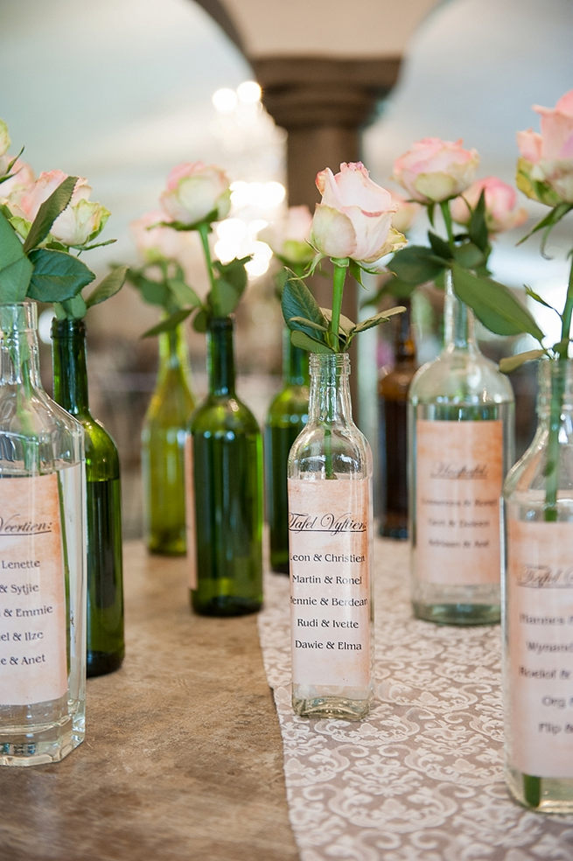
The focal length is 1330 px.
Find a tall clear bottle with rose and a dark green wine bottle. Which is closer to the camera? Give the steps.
Tall clear bottle with rose: at (334, 460), depth ≈ 95.0 cm
Dark green wine bottle: at (96, 502), depth ≈ 106.4 cm
Comparison: 95.0 < 106.4
Answer: tall clear bottle with rose
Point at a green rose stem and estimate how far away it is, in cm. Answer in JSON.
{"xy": [335, 346], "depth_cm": 94.3}
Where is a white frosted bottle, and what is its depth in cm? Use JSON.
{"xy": [458, 475], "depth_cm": 117.8}
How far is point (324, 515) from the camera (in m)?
0.939
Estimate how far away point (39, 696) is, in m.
0.902
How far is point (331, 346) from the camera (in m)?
0.942
